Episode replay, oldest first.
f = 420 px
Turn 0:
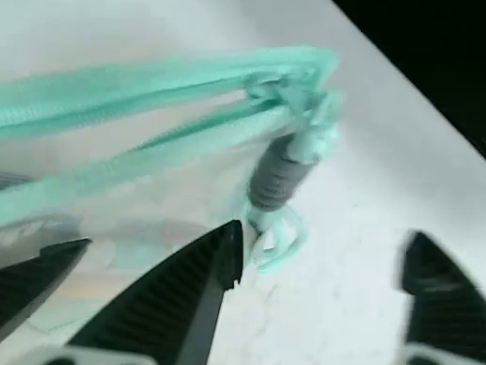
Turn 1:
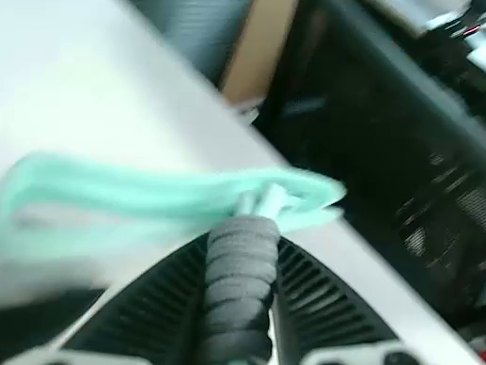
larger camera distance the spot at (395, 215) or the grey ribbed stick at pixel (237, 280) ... The spot at (395, 215)
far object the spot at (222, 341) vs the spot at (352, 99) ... The spot at (352, 99)
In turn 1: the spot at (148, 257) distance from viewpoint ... 35.6 cm
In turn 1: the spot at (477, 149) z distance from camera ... 35.9 cm
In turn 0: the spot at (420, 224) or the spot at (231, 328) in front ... The spot at (231, 328)
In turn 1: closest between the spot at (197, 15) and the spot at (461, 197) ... The spot at (461, 197)
